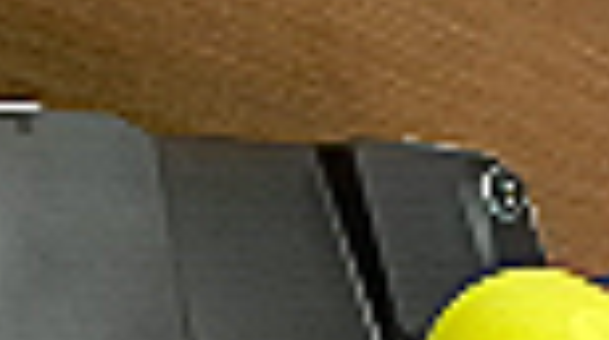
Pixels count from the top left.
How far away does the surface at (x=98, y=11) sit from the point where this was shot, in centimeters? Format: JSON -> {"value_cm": 80.1}
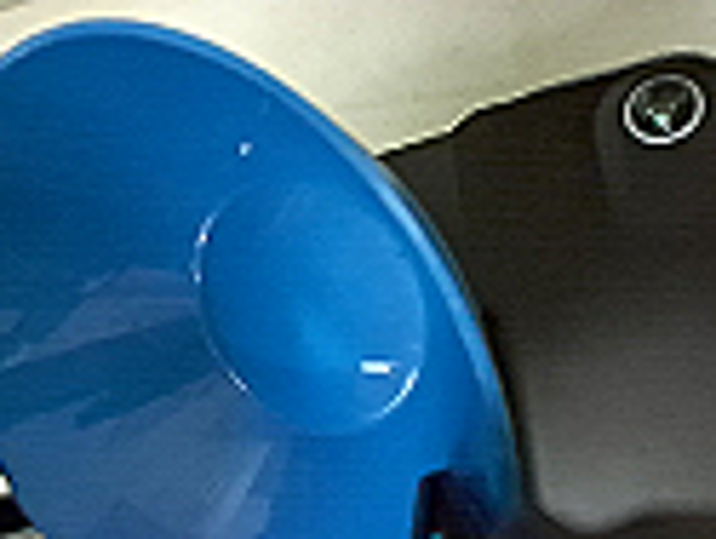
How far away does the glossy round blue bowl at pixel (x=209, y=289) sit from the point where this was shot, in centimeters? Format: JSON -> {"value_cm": 20.1}
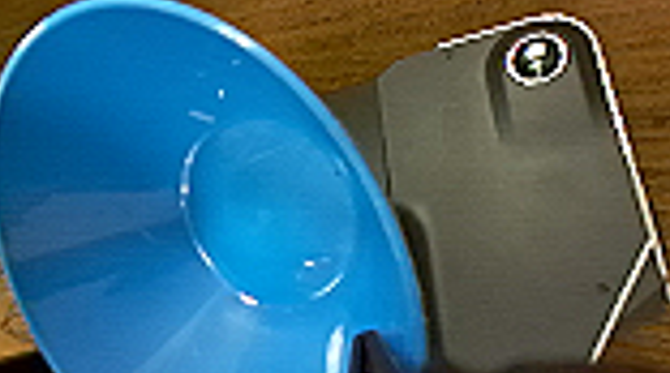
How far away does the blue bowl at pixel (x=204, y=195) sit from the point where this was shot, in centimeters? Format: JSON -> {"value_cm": 18.6}
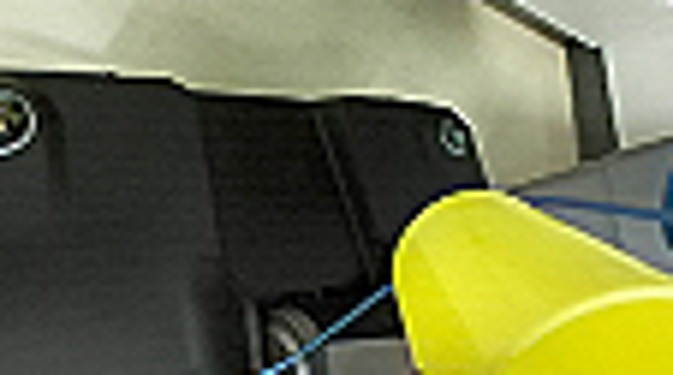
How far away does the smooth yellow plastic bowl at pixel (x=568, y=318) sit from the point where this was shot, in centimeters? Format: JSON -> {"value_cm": 12.8}
